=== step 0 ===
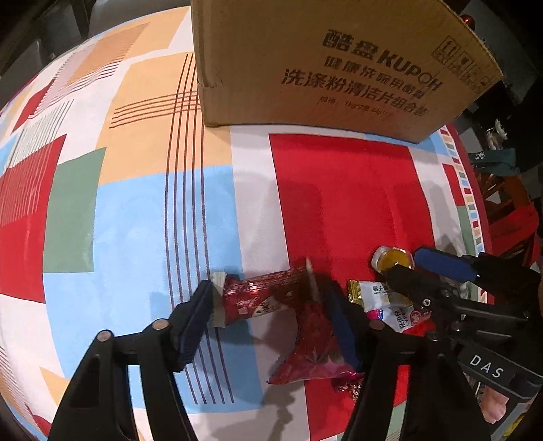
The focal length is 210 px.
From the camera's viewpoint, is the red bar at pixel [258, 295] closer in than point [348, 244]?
Yep.

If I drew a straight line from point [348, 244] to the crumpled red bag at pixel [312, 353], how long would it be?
82 mm.

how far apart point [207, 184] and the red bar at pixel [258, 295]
82 mm.

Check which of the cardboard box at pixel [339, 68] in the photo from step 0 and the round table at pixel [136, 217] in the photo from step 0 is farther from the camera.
The round table.

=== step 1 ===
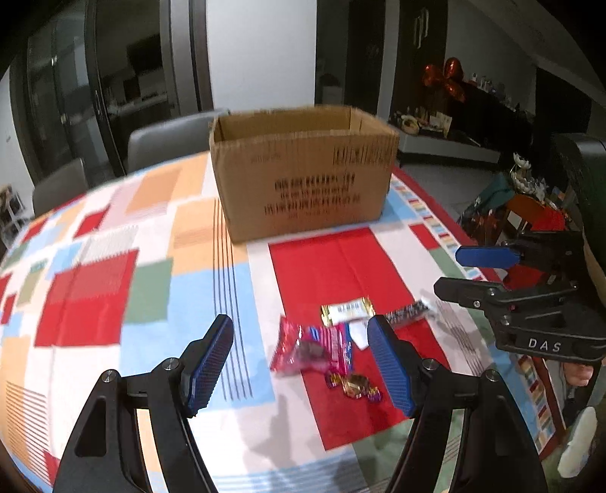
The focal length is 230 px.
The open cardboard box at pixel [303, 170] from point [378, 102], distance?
2720 mm.

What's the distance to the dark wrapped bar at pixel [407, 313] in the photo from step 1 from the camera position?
236 mm.

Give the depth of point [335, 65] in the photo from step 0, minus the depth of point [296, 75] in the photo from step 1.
-948 mm.

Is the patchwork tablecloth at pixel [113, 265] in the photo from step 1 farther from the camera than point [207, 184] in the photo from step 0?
Yep.

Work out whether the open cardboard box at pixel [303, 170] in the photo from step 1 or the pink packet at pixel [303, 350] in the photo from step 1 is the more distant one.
The open cardboard box.

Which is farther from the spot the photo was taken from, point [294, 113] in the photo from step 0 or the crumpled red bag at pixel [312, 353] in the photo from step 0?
Point [294, 113] in the photo from step 0.

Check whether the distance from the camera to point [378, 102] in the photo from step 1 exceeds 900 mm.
Yep.

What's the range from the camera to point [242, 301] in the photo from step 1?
267 mm.

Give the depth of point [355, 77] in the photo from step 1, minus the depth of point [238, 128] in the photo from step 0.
2253 mm.

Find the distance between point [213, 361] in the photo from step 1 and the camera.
87 mm.

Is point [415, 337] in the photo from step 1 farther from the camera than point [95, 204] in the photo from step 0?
Yep.

